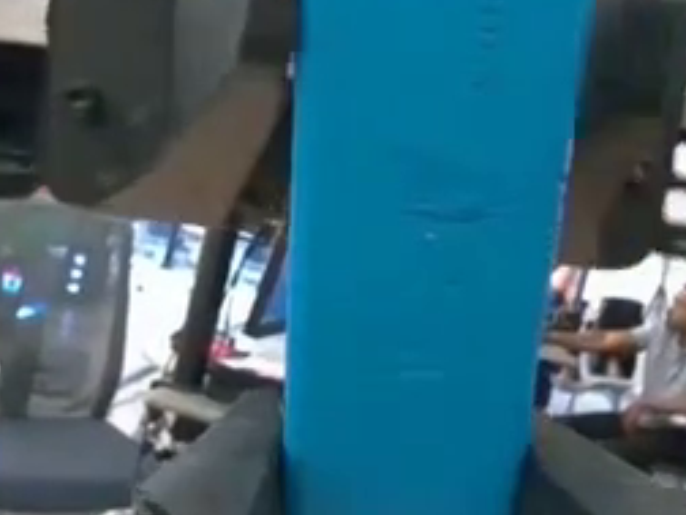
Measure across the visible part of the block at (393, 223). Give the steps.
Real span ≈ 2.4 cm
Opposite edges: (292, 220), (559, 229)
Apparent span = sqrt((559 - 292)^2 + (229 - 220)^2) = 267 px
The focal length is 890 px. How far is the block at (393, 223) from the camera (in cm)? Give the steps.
Depth = focal length * real span / apparent span = 890 * 2.4 / 267 = 8.0 cm
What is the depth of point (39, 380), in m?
2.337
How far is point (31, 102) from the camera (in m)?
0.160
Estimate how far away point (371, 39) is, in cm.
7.6
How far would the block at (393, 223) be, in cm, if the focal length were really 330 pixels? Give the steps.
Depth = focal length * real span / apparent span = 330 * 2.4 / 267 = 3.0 cm
